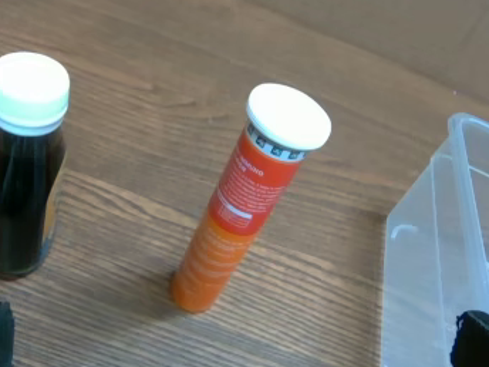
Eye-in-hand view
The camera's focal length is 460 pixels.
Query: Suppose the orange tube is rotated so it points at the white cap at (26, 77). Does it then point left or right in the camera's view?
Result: left
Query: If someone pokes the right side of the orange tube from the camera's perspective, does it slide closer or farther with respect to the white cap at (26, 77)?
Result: closer
